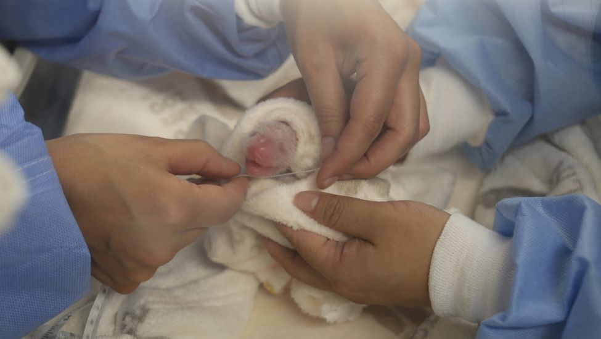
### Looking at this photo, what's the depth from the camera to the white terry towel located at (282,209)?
0.498 metres.

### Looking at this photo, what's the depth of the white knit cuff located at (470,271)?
0.477 metres.

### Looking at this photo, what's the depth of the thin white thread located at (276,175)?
0.512 metres.

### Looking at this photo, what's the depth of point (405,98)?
0.524 metres.

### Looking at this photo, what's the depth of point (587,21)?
0.566 metres.

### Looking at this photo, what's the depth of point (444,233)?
0.491 metres.

